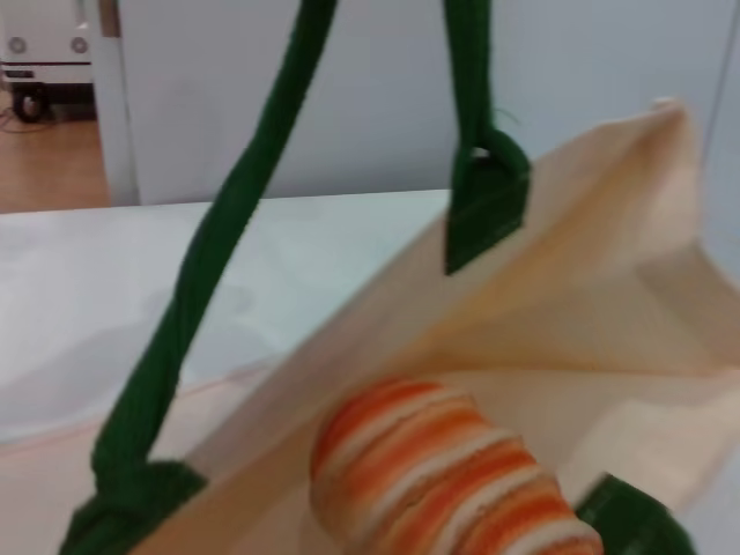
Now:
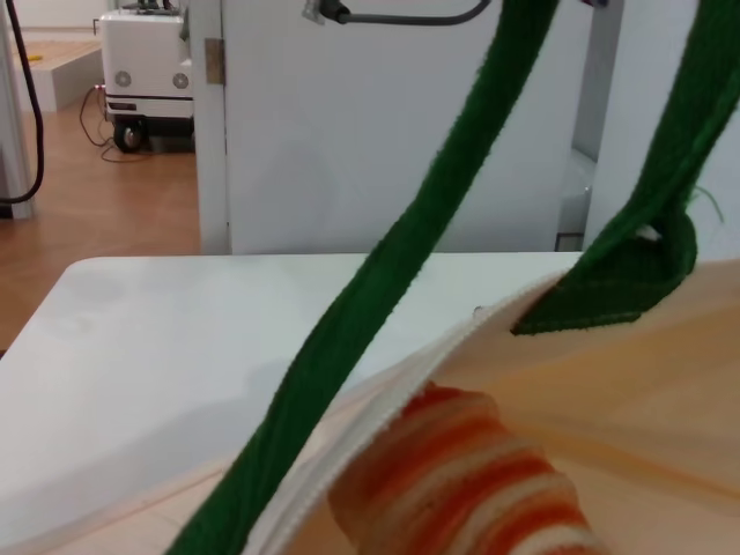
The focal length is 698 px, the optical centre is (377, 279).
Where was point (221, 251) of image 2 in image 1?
[129, 202]
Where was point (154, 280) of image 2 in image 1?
[63, 230]
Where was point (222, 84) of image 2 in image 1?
[118, 37]
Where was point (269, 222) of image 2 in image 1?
[175, 172]
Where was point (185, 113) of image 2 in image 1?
[85, 79]
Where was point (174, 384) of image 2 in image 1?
[88, 318]
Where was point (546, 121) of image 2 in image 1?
[433, 67]
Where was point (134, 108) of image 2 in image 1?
[32, 75]
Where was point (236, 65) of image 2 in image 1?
[130, 17]
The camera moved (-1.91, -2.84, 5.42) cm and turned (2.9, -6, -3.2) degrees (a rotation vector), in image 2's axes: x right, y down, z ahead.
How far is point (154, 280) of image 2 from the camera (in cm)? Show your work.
In image 1: (63, 230)
Lens distortion: small
Without the rotation = (63, 230) rotated by (-2.9, 6, 3.2) degrees = (150, 252)
Disparity in y = 252 - 280 = -28 px
Pixels from centre = 252 - 279 = -27 px
Depth = (focal length * move down - pixels from centre * move ahead) / disparity = (698 * (-2.84) - (-27) * 5.42) / (-28) = (-1982.32 - (-146.34)) / (-28) = -1835.98 / (-28) = 65.6 cm
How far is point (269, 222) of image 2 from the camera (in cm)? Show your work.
In image 1: (175, 172)
Lens distortion: small
Without the rotation = (175, 172) rotated by (-2.9, 6, 3.2) degrees = (258, 201)
Disparity in y = 201 - 222 = -21 px
Pixels from centre = 201 - 279 = -78 px
Depth = (focal length * move down - pixels from centre * move ahead) / disparity = (698 * (-2.84) - (-78) * 5.42) / (-21) = (-1982.32 - (-422.76)) / (-21) = -1559.56 / (-21) = 74.3 cm
